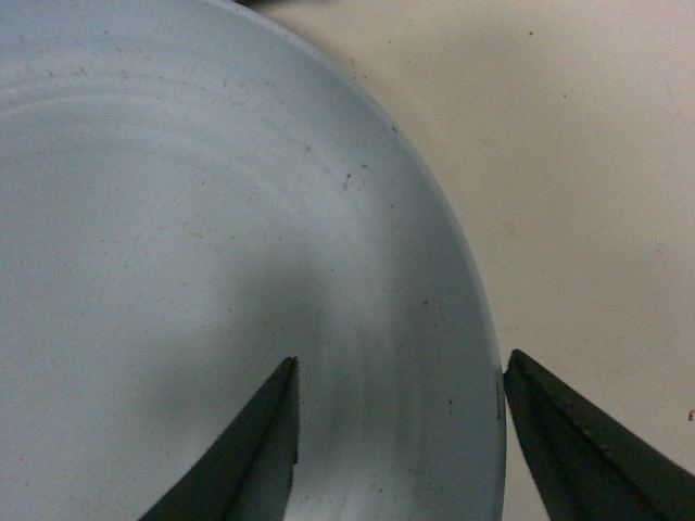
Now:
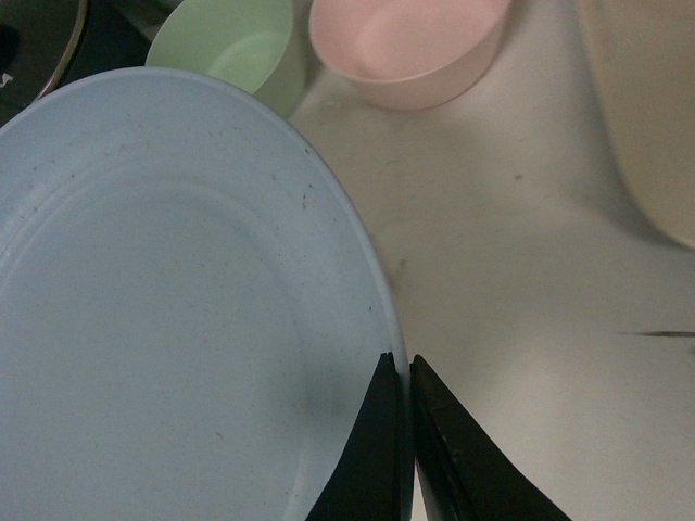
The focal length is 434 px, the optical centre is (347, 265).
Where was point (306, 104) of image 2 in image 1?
out of view
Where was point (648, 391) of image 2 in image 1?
[48, 203]
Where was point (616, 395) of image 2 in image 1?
[8, 217]
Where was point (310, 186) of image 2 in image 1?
moved
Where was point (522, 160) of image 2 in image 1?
out of view
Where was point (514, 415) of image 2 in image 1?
out of view
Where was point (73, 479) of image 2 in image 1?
out of view
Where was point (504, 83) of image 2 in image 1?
out of view
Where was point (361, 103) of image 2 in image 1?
out of view
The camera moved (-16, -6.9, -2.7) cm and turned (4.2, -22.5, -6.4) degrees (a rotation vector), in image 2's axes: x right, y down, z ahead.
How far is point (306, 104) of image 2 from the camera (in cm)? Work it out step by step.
Match in image 1: out of view, so can't triangulate
Depth ≈ 30.0 cm
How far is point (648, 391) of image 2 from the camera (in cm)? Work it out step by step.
Match in image 1: (48, 203)
Lens distortion: small
With the camera's turn undone = (48, 203) rotated by (-4.2, 22.5, 6.4) degrees = (261, 224)
Parallax in x = 261 - 648 = -387 px
Pixels from centre = 261 - 347 = -86 px
Depth = (focal length · move right - pixels from centre · move ahead) / parallax = (434 · (-16) - (-86) · (-2.7)) / (-387) = (-6944 - 232.2) / (-387) = -7176.2 / (-387) = 18.5 cm
